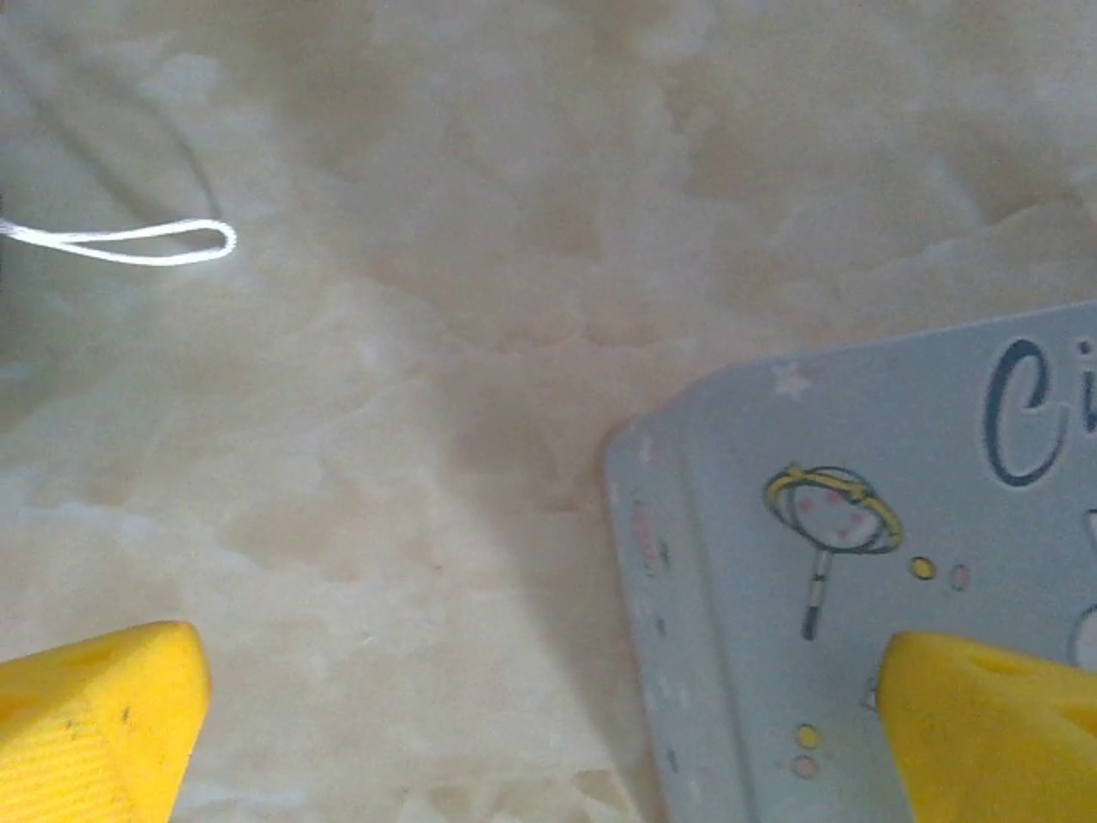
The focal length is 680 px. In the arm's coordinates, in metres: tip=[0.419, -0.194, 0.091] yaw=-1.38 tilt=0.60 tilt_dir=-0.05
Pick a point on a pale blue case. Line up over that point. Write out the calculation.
Pale blue case: at (823, 568)
Going straight down, the gripper lands at: (493, 593)
Offset right in the picture ~ 0.042 m
Offset up in the picture ~ 0.013 m
Picture right, in the arm's axes = (cos(yaw), sin(yaw)) = (cos(-1.38), sin(-1.38)) = (0.190, -0.982)
Picture up, in the arm's axes = (-sin(yaw), cos(yaw)) = (0.982, 0.190)
Move = offset right * picture right + offset up * picture up = 0.042 * (0.190, -0.982) + 0.013 * (0.982, 0.190) = (0.021, -0.039) m
Goal = tip + move = (0.419, -0.194) + (0.021, -0.039) = (0.440, -0.233) m
Length of the move = sqrt(0.021**2 + (-0.039)**2) = 0.044 m
Lined up already (within 0.02 m)? 0.044 >= 0.02, so no
